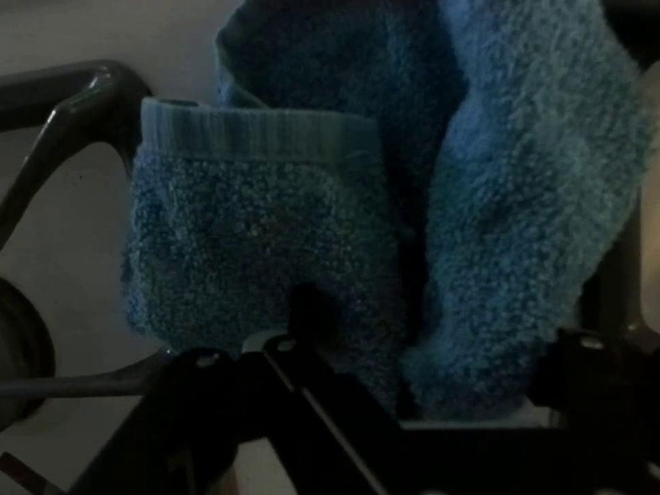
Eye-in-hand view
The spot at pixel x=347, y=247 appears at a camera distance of 134 mm.
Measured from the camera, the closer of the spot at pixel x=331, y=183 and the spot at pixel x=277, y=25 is the spot at pixel x=331, y=183.
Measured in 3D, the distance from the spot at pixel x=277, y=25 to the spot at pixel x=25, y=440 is 240 mm.
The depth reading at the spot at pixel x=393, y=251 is 142 mm.
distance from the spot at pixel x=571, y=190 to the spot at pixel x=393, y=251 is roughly 47 mm
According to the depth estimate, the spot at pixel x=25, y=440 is 254 mm from the camera.
